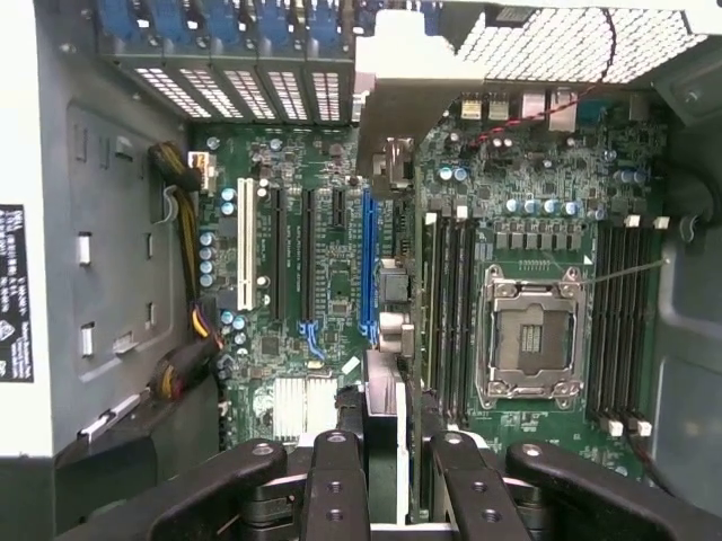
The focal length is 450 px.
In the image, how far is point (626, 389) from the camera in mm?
316

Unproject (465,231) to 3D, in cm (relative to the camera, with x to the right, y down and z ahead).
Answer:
(7.1, -3.0, 29.8)

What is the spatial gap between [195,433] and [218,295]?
9.2 cm

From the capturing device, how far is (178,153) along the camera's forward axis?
23.2cm

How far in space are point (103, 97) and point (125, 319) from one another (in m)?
0.103

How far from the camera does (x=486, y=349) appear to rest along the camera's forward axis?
1.013ft

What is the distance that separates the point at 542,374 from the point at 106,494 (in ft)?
0.874

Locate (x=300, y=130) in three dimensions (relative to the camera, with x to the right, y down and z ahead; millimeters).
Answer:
(-39, -98, 296)

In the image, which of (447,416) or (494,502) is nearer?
(494,502)

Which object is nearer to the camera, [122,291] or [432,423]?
[432,423]

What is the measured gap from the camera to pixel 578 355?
313 mm

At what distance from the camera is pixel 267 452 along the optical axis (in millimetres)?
101

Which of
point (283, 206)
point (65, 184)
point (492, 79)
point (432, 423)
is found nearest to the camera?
point (432, 423)

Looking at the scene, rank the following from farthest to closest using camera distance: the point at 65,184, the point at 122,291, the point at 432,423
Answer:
the point at 122,291
the point at 65,184
the point at 432,423

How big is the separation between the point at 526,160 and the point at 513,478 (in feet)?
0.821

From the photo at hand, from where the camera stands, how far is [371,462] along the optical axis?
0.387 ft

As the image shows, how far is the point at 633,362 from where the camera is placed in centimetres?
31.2

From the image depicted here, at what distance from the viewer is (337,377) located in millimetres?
308

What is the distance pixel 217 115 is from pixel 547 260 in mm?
240

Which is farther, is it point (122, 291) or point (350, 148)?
point (350, 148)

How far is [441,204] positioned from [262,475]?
0.769ft

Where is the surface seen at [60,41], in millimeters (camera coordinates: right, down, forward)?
(-111, -87, 163)

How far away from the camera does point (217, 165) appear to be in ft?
0.968
